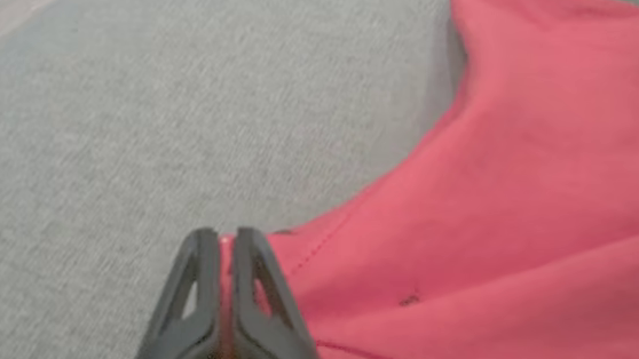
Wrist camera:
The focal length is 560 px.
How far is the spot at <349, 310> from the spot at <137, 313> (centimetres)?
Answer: 6.4 cm.
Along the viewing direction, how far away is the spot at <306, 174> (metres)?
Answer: 0.210 m.
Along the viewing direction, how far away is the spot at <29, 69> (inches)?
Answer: 9.3 in.
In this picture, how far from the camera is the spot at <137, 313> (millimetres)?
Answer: 160 mm.
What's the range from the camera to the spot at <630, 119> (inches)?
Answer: 9.9 in.
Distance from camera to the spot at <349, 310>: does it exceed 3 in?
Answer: Yes.
